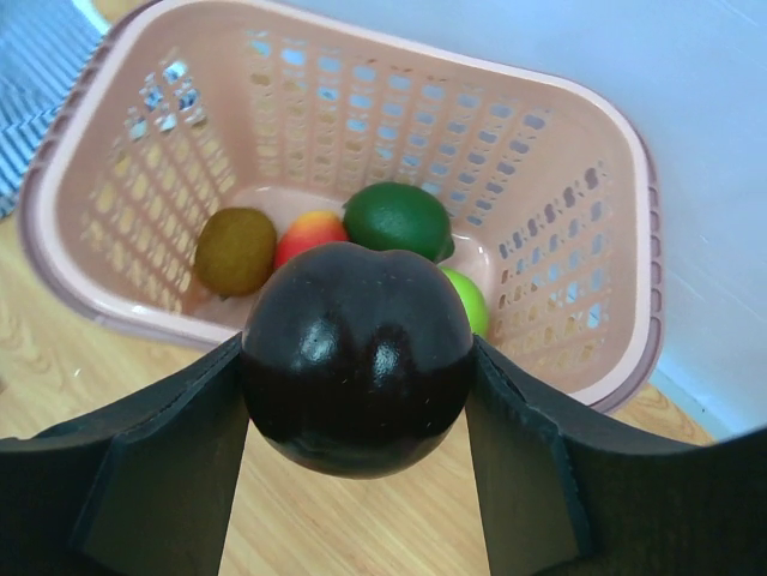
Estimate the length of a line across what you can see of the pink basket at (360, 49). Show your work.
Real size ≈ 30.2 cm
Edge pixels: (43, 146), (658, 241)
Apparent size = √((658 - 43)² + (241 - 146)²) = 622 px
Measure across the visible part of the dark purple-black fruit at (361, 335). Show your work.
Real size ≈ 5.9 cm
Edge pixels: (340, 475), (374, 251)
Apparent size = √((374 - 340)² + (475 - 251)²) = 227 px
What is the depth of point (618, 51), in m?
0.255
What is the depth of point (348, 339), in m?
0.111
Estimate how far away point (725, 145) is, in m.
0.253
